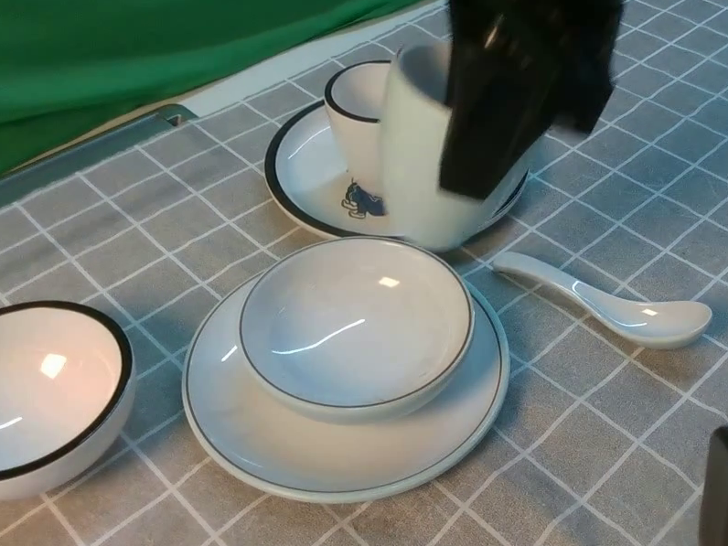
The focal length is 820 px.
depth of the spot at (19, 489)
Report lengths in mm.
396 millimeters.

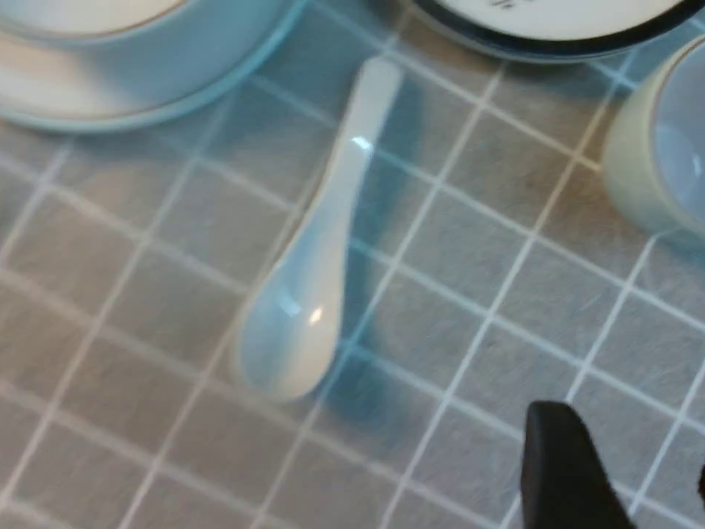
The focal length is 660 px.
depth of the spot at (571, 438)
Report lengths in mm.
99 millimeters.

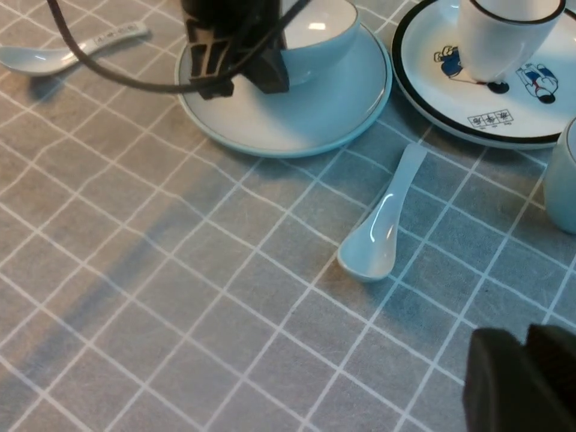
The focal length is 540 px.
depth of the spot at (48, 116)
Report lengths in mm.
470 millimeters.

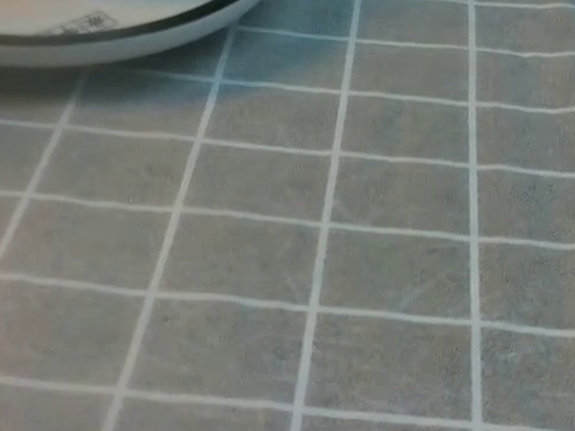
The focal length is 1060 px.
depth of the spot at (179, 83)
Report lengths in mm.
407 millimeters.

